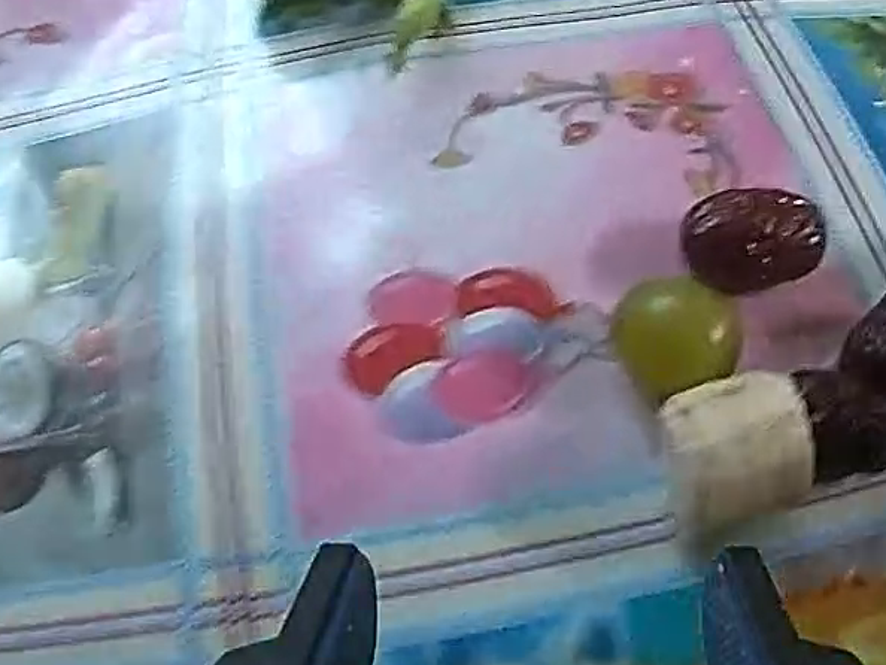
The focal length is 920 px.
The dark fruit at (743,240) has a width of 2.0 cm.
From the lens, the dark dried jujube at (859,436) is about 15.6 cm away.
